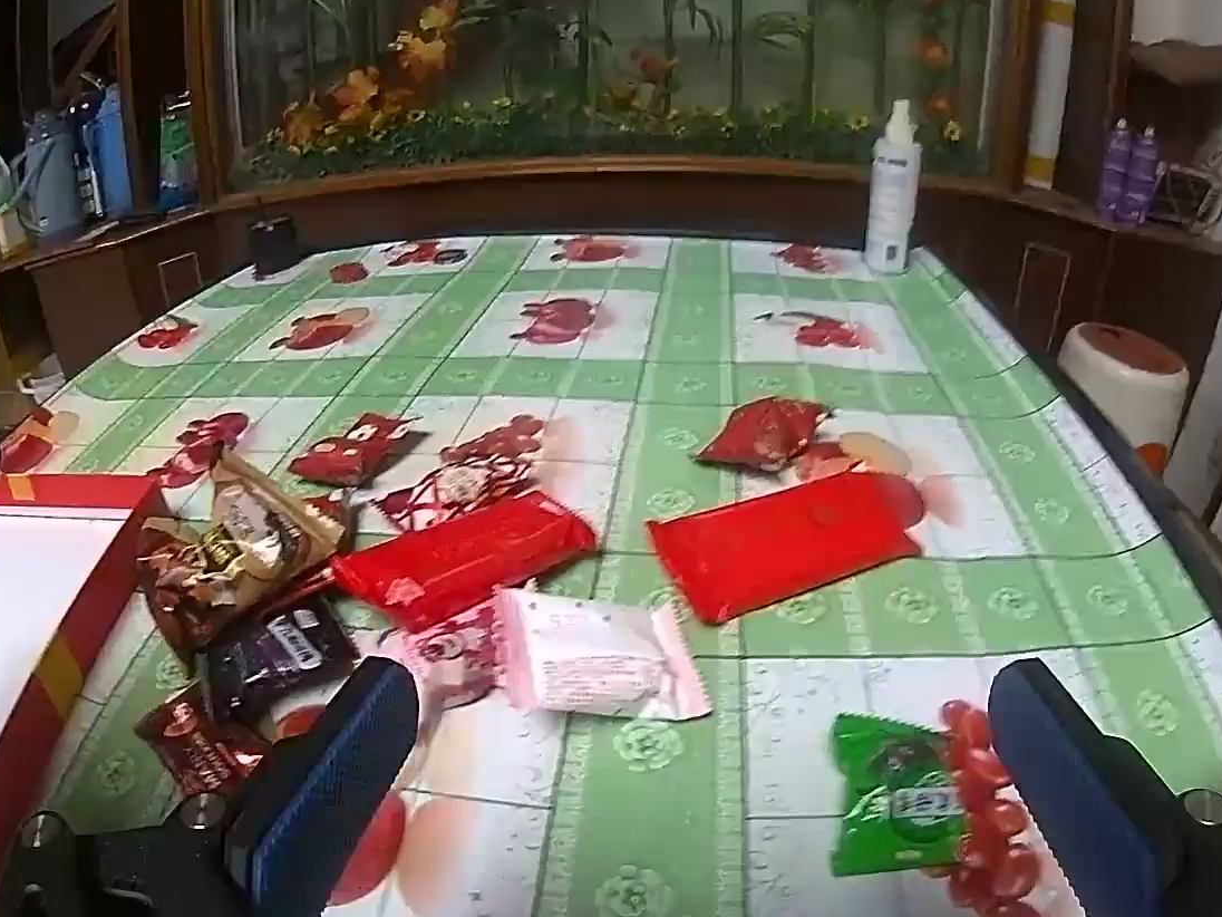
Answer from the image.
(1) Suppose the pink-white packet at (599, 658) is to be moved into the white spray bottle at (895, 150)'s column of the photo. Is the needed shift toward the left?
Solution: No.
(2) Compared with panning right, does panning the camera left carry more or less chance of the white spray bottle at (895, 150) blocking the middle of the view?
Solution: Less.
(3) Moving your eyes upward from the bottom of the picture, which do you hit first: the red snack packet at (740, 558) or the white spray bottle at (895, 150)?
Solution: The red snack packet.
